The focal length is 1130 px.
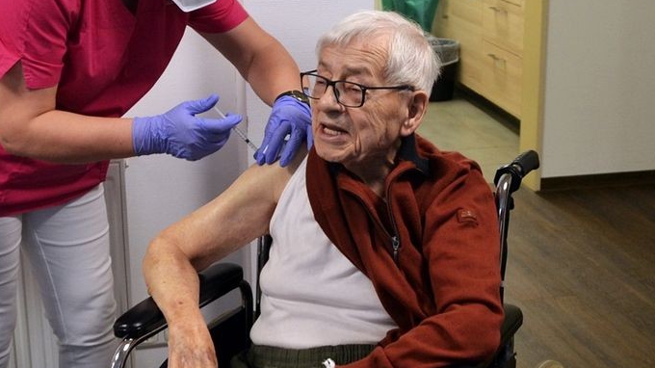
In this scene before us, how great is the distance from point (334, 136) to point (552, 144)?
263 centimetres

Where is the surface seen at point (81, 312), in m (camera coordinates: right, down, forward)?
(-0.44, 0.23, 2.03)

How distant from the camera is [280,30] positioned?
7.52 ft

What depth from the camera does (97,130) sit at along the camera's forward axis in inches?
67.9

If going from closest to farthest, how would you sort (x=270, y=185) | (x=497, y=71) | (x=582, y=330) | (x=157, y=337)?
(x=270, y=185), (x=157, y=337), (x=582, y=330), (x=497, y=71)

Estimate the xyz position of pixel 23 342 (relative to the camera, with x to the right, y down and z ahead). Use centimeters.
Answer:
(-64, 33, 235)

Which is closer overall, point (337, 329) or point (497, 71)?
point (337, 329)

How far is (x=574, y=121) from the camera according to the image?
4154 millimetres

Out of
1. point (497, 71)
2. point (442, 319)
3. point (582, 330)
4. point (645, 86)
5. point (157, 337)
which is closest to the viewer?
point (442, 319)

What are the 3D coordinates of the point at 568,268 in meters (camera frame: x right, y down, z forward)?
(0.74, 0.26, 3.51)

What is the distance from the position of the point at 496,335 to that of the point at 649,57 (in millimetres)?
2872

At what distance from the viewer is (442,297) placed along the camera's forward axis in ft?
5.10

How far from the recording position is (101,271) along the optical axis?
2032 millimetres

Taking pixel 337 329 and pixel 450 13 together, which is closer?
pixel 337 329

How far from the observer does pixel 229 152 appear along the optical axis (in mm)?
2408

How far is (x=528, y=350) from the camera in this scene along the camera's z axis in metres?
2.95

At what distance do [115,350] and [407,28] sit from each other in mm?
918

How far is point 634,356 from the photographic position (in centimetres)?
292

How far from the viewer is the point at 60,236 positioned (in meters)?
1.97

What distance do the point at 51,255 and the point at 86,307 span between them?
0.12 metres

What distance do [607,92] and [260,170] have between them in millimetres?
2600

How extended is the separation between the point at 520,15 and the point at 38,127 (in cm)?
337

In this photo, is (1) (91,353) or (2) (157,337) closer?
(1) (91,353)
